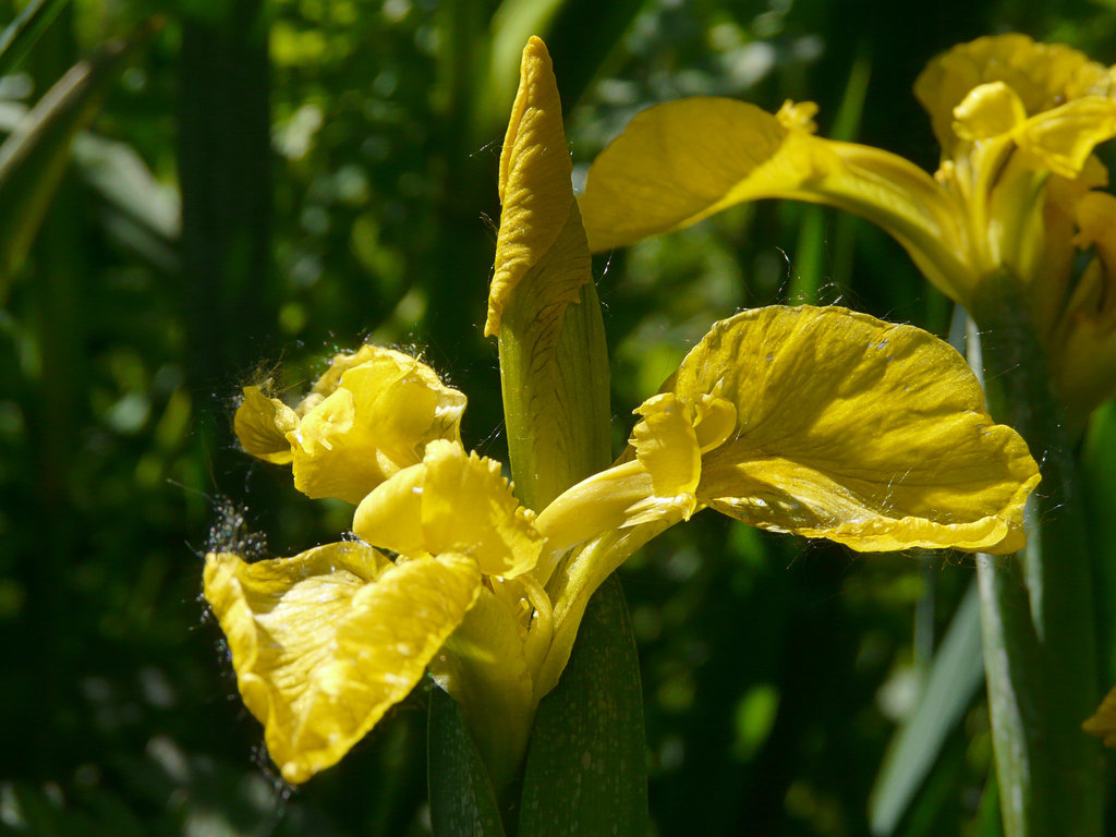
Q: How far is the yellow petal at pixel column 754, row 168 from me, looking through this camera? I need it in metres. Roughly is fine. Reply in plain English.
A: Measured from the camera, the yellow petal at pixel column 754, row 168 is 0.23 metres away.
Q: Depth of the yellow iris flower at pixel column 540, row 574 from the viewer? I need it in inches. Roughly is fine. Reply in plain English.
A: In this image, the depth of the yellow iris flower at pixel column 540, row 574 is roughly 7 inches.
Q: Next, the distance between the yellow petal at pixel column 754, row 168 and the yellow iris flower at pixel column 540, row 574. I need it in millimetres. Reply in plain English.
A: In the real scene, the yellow petal at pixel column 754, row 168 and the yellow iris flower at pixel column 540, row 574 are separated by 77 millimetres, point to point.
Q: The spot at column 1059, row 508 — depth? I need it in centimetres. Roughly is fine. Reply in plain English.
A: The spot at column 1059, row 508 lies at roughly 21 centimetres from the camera.
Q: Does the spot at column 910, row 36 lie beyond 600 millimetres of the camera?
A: No.
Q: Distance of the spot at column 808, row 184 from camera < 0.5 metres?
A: Yes.
